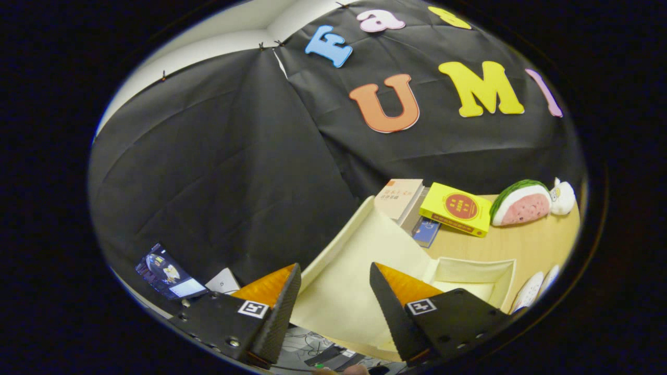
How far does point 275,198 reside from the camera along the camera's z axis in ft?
2.615

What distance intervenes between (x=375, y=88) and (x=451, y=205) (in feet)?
2.296

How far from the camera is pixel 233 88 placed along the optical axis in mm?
589

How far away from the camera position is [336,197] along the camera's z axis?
100.5 cm

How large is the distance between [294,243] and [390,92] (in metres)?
1.020

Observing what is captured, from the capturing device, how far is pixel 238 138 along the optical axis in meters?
0.665

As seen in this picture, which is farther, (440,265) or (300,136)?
(300,136)

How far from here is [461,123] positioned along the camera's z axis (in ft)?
1.728

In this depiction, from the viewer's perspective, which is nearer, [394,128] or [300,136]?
[394,128]

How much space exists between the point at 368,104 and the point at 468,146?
0.544 meters

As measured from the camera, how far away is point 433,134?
2.110 ft

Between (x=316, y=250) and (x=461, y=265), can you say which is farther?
(x=316, y=250)

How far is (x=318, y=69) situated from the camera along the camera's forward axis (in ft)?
2.427

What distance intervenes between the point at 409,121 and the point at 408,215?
507mm

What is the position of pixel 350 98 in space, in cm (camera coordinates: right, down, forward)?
(6.8, -56.9, 77.4)

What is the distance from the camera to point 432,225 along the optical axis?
20.30 inches

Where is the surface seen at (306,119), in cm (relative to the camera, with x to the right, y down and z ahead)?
(-18.3, -47.3, 87.9)

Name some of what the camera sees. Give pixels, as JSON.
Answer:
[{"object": "wooden table", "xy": [526, 242]}]
